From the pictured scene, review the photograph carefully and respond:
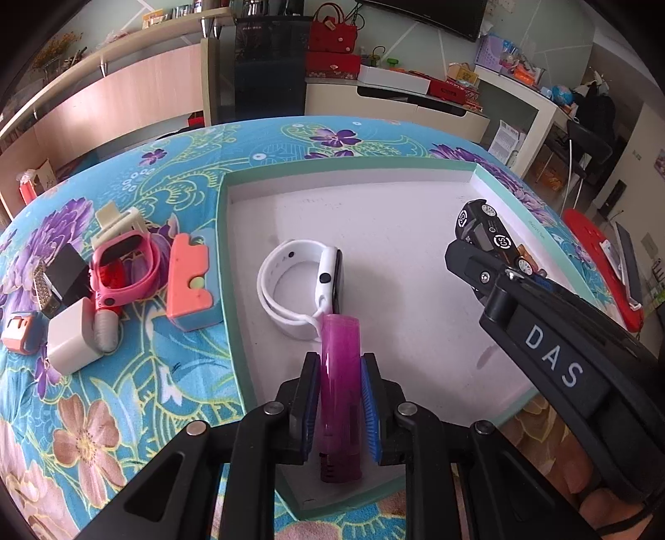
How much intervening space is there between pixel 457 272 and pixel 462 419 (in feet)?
0.28

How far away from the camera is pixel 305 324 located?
12.2 centimetres

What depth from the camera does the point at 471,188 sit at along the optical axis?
0.880ft

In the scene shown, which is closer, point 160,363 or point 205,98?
point 160,363

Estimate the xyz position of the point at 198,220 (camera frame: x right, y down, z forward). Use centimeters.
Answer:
(-11.8, -6.1, 18.8)

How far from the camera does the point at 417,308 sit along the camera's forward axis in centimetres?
15.9

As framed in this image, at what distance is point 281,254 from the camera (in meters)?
0.15

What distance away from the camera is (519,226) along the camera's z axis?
0.23m

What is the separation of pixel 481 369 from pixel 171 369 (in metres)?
0.19

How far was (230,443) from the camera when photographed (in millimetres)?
64

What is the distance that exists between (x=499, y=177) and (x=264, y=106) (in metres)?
1.09

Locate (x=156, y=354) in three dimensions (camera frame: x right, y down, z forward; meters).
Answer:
(-0.109, 0.037, 0.122)

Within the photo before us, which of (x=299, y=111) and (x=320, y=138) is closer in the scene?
(x=320, y=138)

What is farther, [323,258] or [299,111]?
[299,111]

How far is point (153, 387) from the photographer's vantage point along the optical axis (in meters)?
0.11

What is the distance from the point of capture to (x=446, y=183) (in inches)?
10.29

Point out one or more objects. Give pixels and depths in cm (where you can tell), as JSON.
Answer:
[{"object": "pink translucent lighter", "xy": [339, 386], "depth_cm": 10.4}, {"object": "white smartwatch", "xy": [301, 287], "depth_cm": 15.9}, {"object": "pink watch", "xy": [125, 266], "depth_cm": 15.5}, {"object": "white charger cube", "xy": [71, 337]}, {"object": "white tray", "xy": [374, 216], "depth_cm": 20.7}, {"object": "black box", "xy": [67, 270]}]

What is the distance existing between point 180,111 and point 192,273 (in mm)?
1391
